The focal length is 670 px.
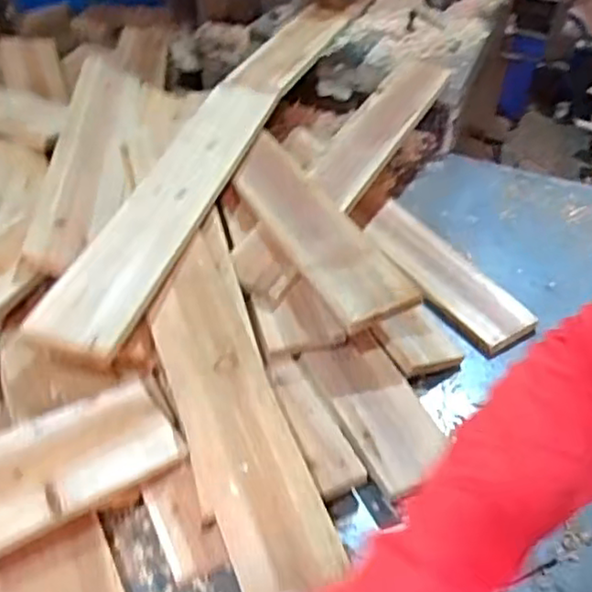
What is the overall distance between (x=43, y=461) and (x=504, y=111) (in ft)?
7.580

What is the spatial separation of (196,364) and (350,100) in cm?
62.1

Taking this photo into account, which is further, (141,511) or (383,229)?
(383,229)

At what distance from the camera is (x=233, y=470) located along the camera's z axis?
1.735 feet

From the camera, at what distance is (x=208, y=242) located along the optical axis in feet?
2.310

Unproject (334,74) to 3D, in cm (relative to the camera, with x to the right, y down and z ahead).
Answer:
(6.2, -33.4, 102.2)

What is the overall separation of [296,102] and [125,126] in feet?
0.971

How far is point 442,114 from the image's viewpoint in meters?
0.993

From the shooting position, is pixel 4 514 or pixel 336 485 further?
pixel 336 485

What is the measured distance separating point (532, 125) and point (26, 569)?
2.515 m

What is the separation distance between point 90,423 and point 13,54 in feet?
2.668

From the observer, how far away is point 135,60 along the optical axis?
117.3cm

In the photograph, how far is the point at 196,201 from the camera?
726mm

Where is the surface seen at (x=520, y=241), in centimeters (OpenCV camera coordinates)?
(30.0, -7.3, 86.6)

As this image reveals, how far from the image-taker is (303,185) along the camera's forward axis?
0.767 m

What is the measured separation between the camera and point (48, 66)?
1.148m

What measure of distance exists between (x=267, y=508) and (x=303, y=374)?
16.7cm

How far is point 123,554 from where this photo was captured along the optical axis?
54.1 centimetres

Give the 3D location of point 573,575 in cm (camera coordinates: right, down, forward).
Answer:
(22.8, 22.9, 51.9)

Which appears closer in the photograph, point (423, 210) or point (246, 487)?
point (246, 487)

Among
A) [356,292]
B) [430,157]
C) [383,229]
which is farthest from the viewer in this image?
[430,157]

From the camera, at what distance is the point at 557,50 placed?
54.81 inches

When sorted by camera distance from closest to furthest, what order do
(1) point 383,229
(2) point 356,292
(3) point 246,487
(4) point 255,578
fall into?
1. (4) point 255,578
2. (3) point 246,487
3. (2) point 356,292
4. (1) point 383,229
